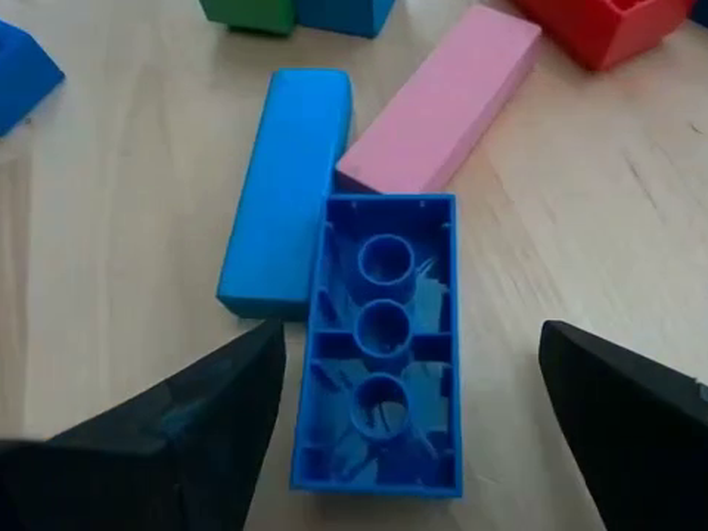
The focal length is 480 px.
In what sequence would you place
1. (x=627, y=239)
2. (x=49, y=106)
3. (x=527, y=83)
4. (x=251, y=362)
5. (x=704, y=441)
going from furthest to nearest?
(x=49, y=106)
(x=527, y=83)
(x=627, y=239)
(x=251, y=362)
(x=704, y=441)

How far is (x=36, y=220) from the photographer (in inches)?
5.97

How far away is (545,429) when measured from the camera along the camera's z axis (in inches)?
4.21

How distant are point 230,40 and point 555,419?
164 millimetres

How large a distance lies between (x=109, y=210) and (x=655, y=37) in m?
0.18

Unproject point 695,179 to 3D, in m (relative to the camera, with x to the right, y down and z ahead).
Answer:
(0.095, -0.024, 0.129)

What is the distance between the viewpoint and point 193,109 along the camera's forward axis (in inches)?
6.44

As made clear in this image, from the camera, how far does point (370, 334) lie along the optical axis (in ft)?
0.34

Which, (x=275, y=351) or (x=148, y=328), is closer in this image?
(x=275, y=351)

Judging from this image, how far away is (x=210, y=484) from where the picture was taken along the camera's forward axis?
0.229ft

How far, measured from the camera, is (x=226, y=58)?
0.17 m

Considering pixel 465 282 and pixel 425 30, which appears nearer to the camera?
pixel 465 282

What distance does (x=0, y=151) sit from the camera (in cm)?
16.7

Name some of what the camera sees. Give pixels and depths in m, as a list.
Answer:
- light blue bar [283,186]: 0.126 m
- dark blue brick [381,362]: 0.097 m
- pink bar [440,102]: 0.134 m

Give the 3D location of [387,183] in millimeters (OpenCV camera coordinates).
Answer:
(9, -21, 124)

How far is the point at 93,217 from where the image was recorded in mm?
149

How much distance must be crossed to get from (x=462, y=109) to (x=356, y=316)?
0.07 metres

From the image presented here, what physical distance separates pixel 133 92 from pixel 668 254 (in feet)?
0.58
